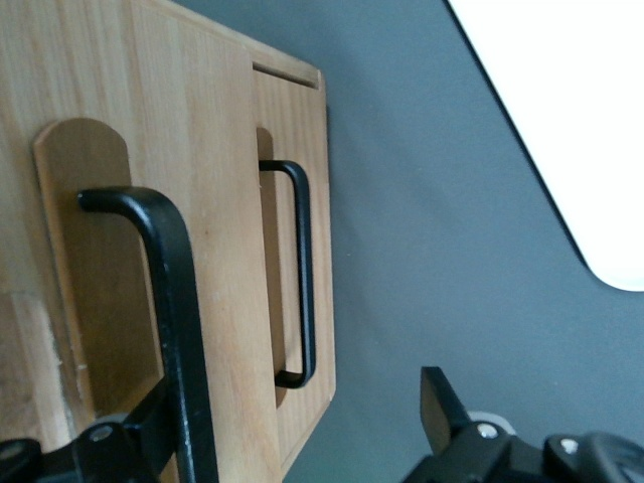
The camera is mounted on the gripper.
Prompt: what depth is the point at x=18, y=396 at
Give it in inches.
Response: 4.5 inches

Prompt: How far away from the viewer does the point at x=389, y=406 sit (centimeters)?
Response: 42.9 centimeters

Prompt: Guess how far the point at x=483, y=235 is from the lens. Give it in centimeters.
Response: 34.9 centimeters

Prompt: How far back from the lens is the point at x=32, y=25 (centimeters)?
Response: 11.6 centimeters

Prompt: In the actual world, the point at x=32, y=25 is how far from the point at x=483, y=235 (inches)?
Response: 13.1 inches

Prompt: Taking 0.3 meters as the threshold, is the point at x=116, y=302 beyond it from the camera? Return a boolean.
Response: False

